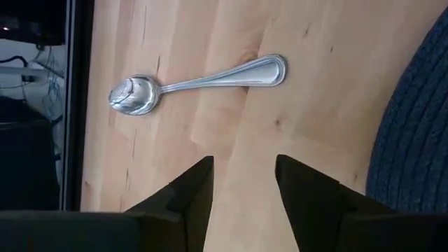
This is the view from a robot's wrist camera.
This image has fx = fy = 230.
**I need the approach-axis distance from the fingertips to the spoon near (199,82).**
9.3 cm

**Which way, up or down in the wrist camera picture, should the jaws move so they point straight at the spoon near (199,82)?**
Up

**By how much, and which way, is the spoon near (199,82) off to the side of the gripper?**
3.2 cm to the left

